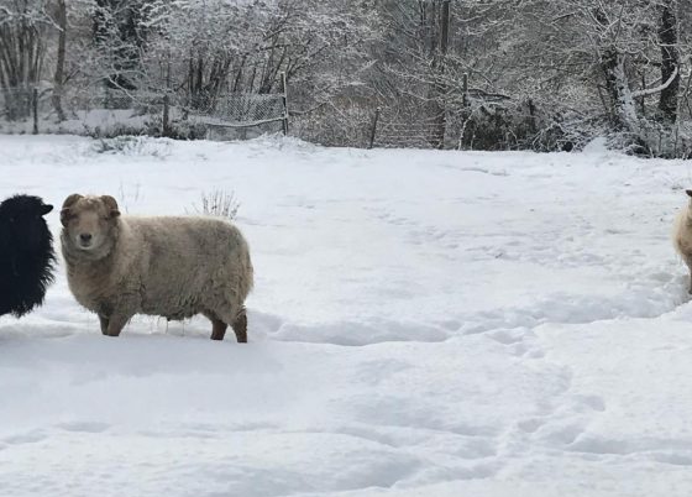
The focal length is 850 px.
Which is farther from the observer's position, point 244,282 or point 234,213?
point 234,213

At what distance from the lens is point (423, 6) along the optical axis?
110 ft

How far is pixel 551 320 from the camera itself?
7.08 m

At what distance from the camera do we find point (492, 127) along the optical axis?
22.1 metres

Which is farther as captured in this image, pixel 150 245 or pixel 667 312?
pixel 667 312

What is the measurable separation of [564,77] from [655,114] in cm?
275

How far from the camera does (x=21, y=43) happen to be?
23.8 metres

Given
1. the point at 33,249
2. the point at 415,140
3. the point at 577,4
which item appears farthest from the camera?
the point at 415,140

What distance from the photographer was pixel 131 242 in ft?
18.5

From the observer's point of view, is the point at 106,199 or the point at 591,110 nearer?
the point at 106,199

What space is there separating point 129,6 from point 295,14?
15.8ft

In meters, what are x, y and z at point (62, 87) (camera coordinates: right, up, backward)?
(-7.88, 4.48, -23.18)

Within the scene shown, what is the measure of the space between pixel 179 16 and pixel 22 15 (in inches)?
175

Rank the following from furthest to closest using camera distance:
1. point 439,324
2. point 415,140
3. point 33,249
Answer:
point 415,140
point 439,324
point 33,249

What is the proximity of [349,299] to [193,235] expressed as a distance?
185 cm

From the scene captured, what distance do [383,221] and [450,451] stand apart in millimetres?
7223

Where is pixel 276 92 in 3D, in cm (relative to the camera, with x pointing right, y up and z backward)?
(-208, 466, -2525)

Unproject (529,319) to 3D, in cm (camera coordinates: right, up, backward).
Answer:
(148, -57, -702)

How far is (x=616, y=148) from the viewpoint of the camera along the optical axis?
19.0 m

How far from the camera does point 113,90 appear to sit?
24068 millimetres

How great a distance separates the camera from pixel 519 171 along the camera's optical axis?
51.8 feet

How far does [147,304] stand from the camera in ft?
18.7

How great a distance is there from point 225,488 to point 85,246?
232cm
